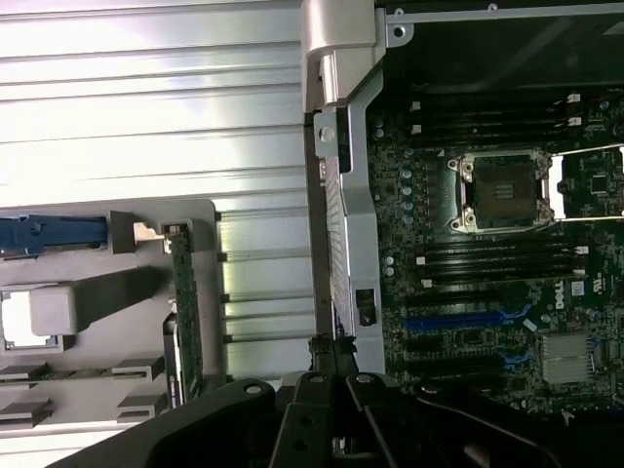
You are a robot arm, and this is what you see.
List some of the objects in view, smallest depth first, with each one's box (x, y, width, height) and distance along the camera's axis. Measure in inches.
1. silver computer case: [302, 0, 322, 372]; 8.0 in
2. blue plastic part: [0, 214, 107, 44]; 8.9 in
3. green circuit board: [166, 224, 37, 178]; 11.8 in
4. blue plastic part: [499, 349, 34, 18]; 13.6 in
5. blue plastic part: [404, 304, 127, 28]; 13.7 in
6. silver heatsink: [542, 332, 50, 52]; 13.9 in
7. green circuit board: [367, 89, 257, 324]; 14.0 in

